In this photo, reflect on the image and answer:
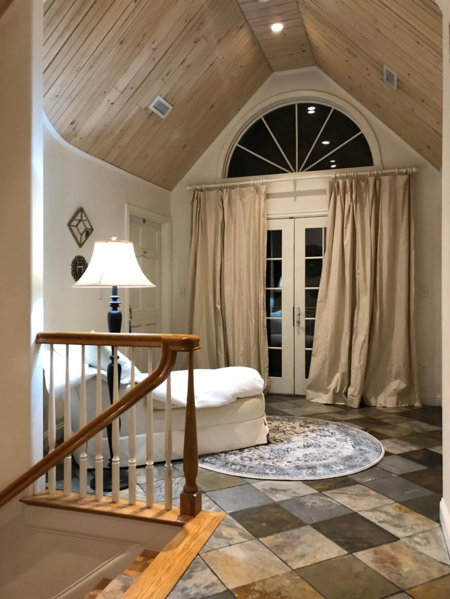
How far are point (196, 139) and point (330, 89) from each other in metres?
1.57

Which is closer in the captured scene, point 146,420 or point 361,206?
point 146,420

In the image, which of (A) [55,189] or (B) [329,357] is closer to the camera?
(A) [55,189]

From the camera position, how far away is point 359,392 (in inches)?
192

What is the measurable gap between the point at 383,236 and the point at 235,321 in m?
1.82

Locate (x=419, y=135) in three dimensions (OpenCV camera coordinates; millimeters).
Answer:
(1832, -1551, 4531)

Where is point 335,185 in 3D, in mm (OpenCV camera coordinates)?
(1168, -1213, 5094)

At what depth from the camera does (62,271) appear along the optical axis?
12.5 feet

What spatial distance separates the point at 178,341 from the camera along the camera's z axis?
2217 millimetres

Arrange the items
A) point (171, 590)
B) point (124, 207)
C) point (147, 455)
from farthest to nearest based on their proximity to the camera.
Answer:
point (124, 207), point (147, 455), point (171, 590)

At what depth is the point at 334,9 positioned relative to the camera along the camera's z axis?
3.57m

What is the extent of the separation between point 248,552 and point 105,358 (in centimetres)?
188

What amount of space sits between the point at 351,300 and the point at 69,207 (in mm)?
2922

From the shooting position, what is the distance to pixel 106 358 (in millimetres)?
3537

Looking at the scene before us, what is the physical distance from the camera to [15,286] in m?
2.54

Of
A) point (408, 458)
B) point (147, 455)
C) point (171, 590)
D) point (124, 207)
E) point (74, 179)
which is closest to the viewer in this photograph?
point (171, 590)

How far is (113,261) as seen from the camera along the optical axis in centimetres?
284

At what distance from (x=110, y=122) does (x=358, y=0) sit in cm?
213

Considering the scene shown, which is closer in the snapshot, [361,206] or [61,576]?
[61,576]

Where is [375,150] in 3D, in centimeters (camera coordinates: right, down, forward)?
(161, -159, 513)

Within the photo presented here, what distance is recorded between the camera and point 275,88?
216 inches

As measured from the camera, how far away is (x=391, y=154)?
16.7 feet

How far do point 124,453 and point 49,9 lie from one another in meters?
2.82
